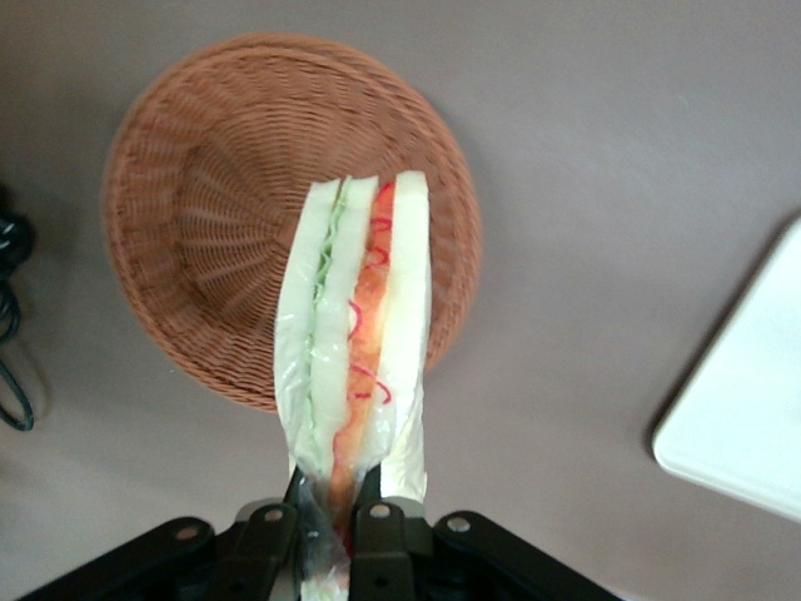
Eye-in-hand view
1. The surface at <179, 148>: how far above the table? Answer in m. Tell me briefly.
Its height is 0.022 metres.
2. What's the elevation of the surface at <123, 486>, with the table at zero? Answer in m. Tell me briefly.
Its height is 0.000 metres.
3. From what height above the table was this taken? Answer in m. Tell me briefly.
It's 0.413 metres up.
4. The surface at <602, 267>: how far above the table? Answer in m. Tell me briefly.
Its height is 0.000 metres.
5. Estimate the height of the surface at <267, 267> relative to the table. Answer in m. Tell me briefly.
It's 0.017 metres up.
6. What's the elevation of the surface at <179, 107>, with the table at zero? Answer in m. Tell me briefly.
Its height is 0.042 metres.
